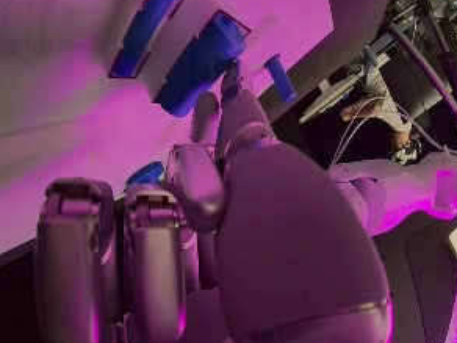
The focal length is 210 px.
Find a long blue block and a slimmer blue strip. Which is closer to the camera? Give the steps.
Long blue block: pixel (197, 66), depth ≈ 11.3 cm
Slimmer blue strip: pixel (147, 19), depth ≈ 8.2 cm
Compare the depths: 8.2 < 11.3
Closer: slimmer blue strip
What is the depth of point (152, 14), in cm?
8.2
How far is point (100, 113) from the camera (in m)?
0.13
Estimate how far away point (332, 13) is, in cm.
21.7
